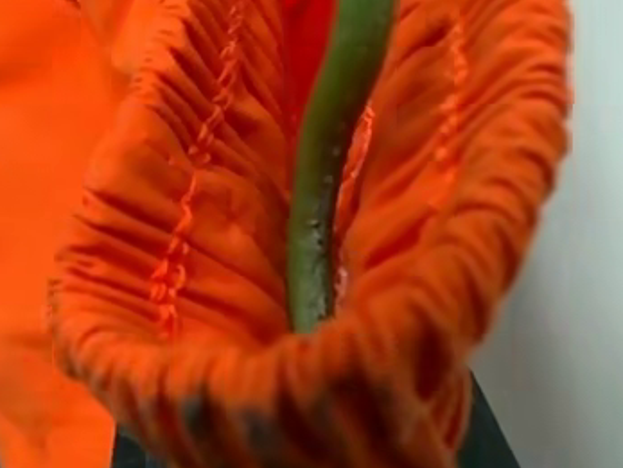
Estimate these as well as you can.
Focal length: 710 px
From where the picture was taken, the gathered waistband near (243, 372) is about 76 mm away.
In the depth comparison of the surface at (254, 336) and the surface at (534, 311), the closer one is the surface at (254, 336).
The surface at (478, 162) is at a depth of 89 mm.
In the real scene, the surface at (534, 311) and the gathered waistband near (243, 372) are separated by 143 mm, point to point.
The depth offset of the surface at (618, 169) relative to the surface at (447, 104) is 118 mm.
Relative to the camera, the surface at (548, 334) sits at a depth of 202 mm.
